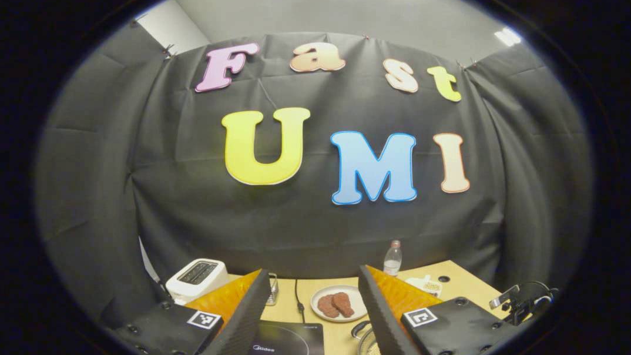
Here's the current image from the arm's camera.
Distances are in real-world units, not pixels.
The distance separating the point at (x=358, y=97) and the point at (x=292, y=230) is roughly 0.692m.
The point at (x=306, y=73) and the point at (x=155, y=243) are 1.176m apart.
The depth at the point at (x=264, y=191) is 0.700m.
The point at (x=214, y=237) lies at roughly 0.671m from the camera.
